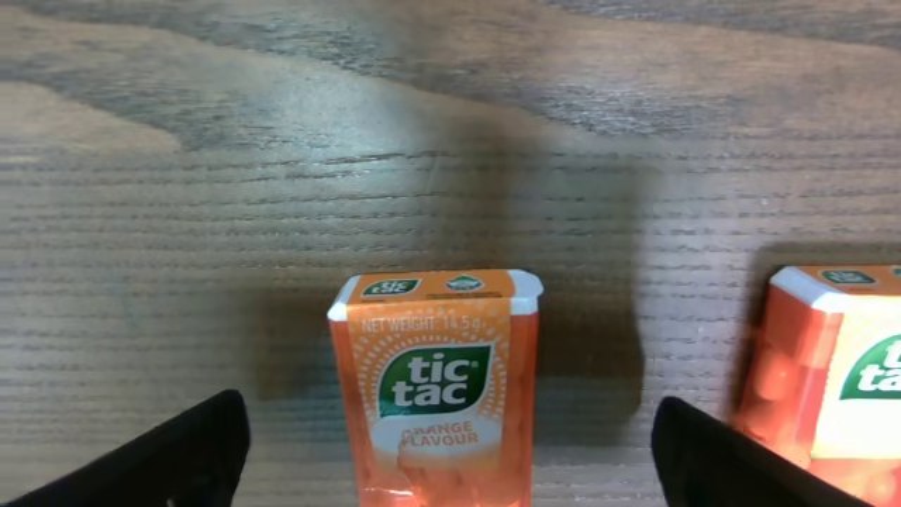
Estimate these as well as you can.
Question: I'm trying to aim at the orange candy box located at (x=438, y=380) — tell me the sideways and up/down shift.
Answer: left 0.0 in and up 0.6 in

Question: What depth would a depth sensor at the camera report for the orange candy box located at (x=438, y=380)?
a) 3.3 in
b) 0.8 in
c) 1.6 in
Answer: a)

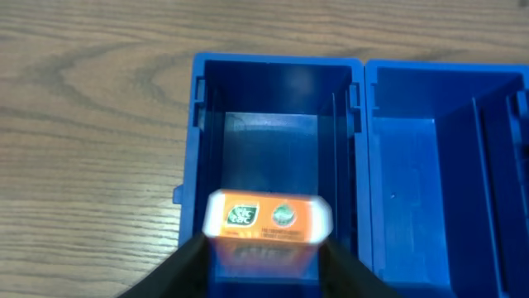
Question: I'm trying to aim at the orange candy box located at (x=269, y=217) — tell me the sideways and up/down shift.
Answer: right 0.1 in and up 0.7 in

Question: What depth would a depth sensor at the camera report for the orange candy box located at (x=269, y=217)?
a) 2.4 in
b) 3.4 in
Answer: b)

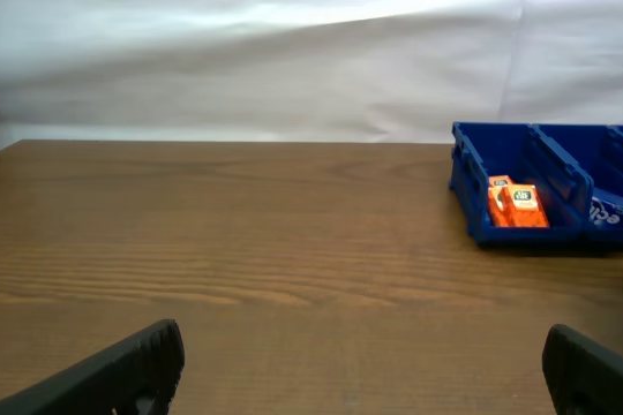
Question: What depth would a depth sensor at the camera report for the blue tray located at (x=464, y=173)?
a) 9.0 in
b) 4.9 in
c) 2.7 in
d) 16.4 in
Answer: d)

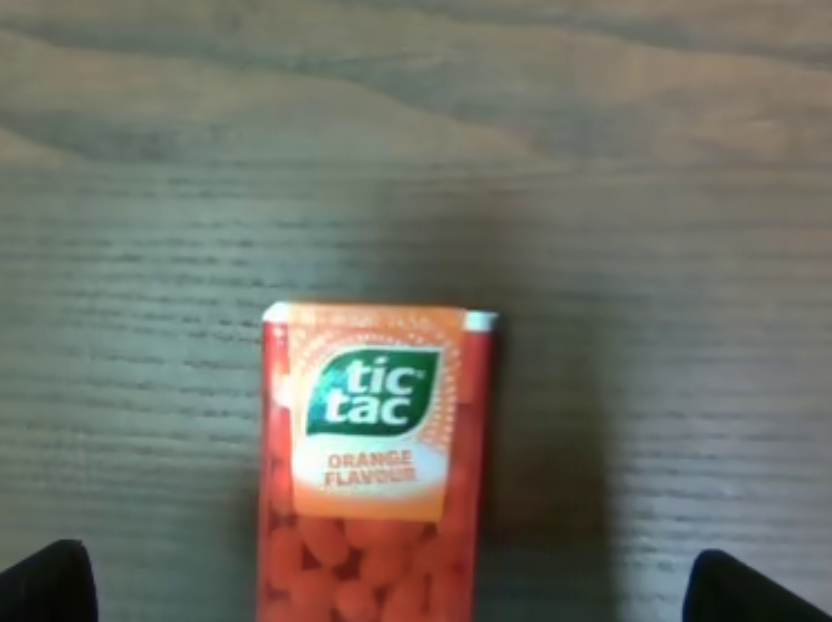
Question: What depth would a depth sensor at the camera report for the orange box located at (x=375, y=493)?
a) 4.6 in
b) 3.0 in
Answer: a)

